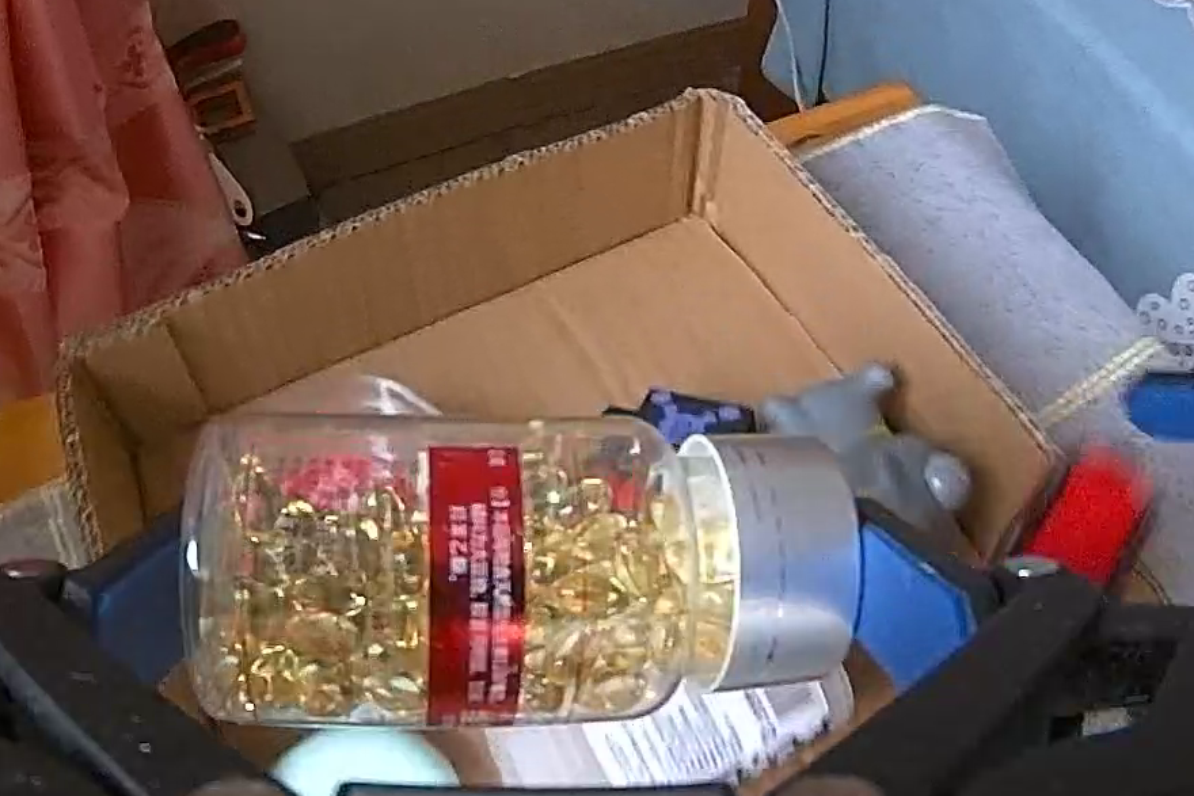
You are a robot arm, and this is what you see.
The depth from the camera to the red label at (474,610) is 11.6 centimeters.
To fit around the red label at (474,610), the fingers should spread 1.1 centimeters.
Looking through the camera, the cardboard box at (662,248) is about 39.5 centimeters away.
